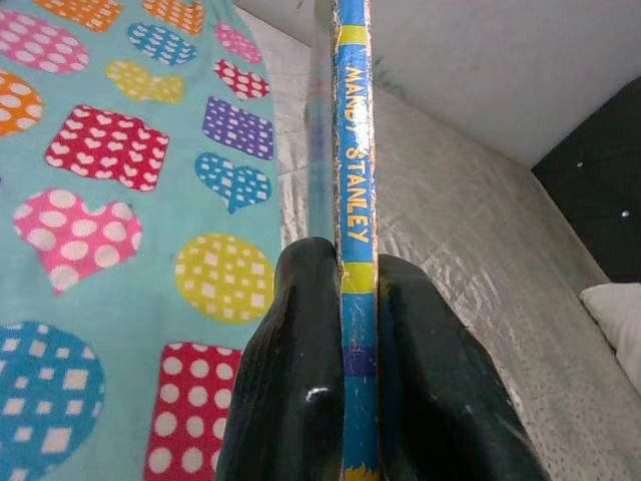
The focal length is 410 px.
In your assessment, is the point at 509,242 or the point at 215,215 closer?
the point at 215,215

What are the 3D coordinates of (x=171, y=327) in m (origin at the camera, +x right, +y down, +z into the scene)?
(-0.165, 0.094, 0.438)

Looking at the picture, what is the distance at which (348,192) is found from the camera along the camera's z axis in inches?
3.51

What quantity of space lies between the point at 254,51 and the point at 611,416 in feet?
3.651

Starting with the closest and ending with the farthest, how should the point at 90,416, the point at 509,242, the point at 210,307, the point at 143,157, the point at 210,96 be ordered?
1. the point at 90,416
2. the point at 210,307
3. the point at 143,157
4. the point at 210,96
5. the point at 509,242

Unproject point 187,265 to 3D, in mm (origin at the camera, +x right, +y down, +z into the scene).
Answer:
(-168, 30, 499)

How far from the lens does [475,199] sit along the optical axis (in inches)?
46.26

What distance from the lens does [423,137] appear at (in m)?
1.284

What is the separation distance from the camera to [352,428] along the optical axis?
70 mm

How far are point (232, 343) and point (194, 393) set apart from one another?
72 mm

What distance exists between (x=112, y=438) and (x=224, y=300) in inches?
7.35

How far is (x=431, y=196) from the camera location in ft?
3.346

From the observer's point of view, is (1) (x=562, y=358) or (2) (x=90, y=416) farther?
(1) (x=562, y=358)

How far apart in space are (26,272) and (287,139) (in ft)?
1.740

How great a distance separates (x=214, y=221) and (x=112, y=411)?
10.83 inches

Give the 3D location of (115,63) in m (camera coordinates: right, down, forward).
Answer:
(-0.348, -0.294, 0.674)

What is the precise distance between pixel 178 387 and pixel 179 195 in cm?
26.9

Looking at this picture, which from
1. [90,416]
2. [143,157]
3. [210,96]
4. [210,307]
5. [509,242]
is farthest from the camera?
[509,242]

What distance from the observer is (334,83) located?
0.102 m

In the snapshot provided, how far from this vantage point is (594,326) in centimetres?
106.3

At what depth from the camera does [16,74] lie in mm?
546

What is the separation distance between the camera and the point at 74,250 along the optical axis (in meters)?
0.436

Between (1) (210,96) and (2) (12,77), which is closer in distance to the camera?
(2) (12,77)
